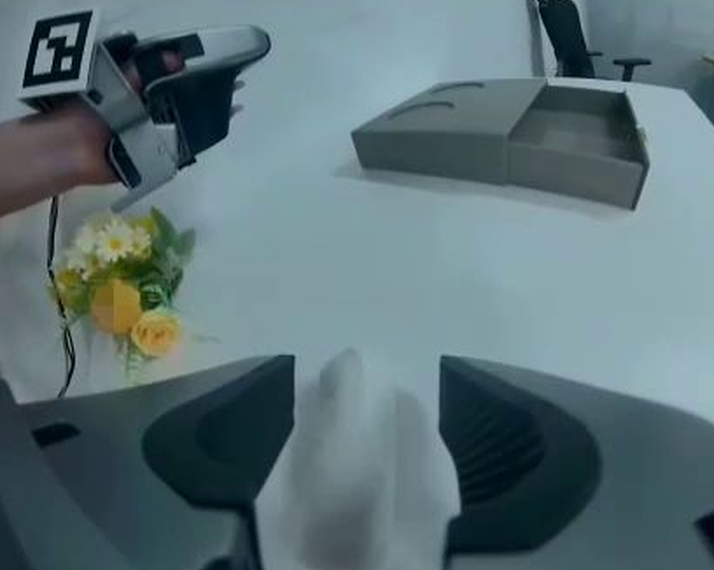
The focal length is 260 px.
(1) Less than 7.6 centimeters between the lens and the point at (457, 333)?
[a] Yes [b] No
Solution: [b]
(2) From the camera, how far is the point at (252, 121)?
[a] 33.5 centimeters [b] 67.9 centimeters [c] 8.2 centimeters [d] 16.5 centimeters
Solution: [a]
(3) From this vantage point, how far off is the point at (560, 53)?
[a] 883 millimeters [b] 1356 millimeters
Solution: [a]
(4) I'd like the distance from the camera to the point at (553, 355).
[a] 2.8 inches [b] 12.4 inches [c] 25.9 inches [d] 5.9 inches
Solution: [d]
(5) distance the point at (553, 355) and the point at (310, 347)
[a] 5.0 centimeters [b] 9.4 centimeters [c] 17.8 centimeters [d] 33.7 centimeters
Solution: [c]
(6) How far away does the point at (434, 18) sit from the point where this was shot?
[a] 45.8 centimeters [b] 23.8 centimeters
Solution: [a]
